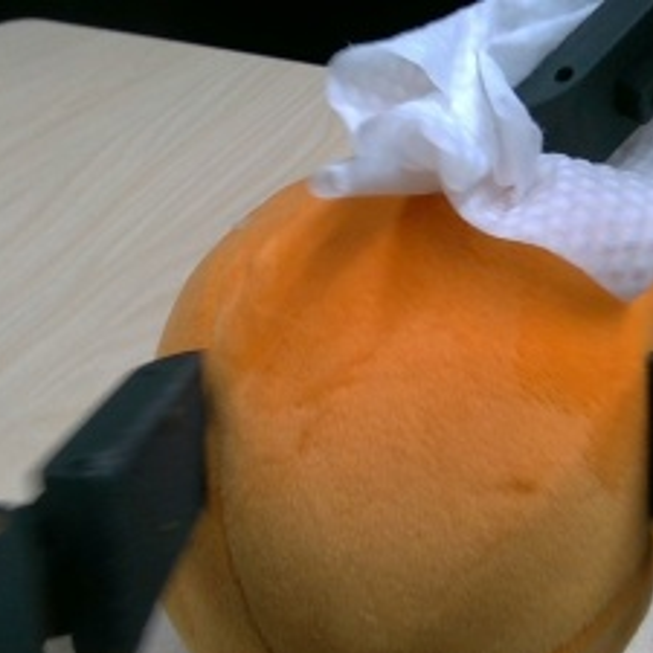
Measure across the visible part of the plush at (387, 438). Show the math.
True size ≈ 6.2 cm
Edges: (207, 438), (645, 438)
Apparent size = 645 − 207 = 438 px
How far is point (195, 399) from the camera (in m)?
0.09
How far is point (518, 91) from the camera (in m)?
0.10
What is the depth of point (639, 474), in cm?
8.8
